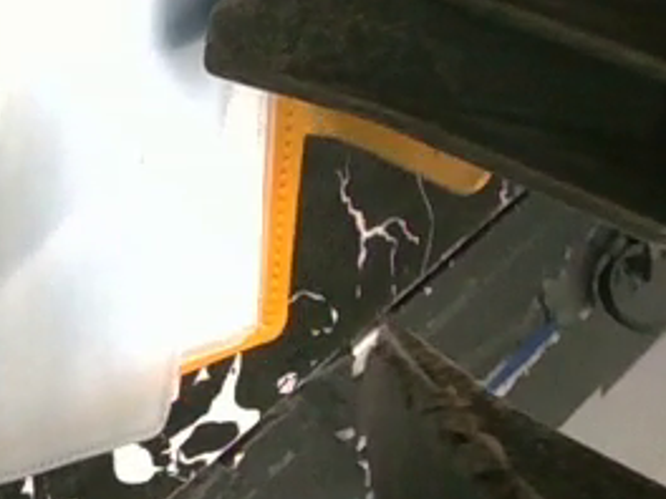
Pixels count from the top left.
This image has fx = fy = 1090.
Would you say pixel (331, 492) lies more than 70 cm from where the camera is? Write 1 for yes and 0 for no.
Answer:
0
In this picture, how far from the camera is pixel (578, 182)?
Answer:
~16.3 cm
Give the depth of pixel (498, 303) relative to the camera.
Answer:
~33.9 cm
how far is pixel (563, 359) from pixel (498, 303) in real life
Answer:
~5.9 cm
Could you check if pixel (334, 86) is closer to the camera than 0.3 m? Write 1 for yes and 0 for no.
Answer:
1
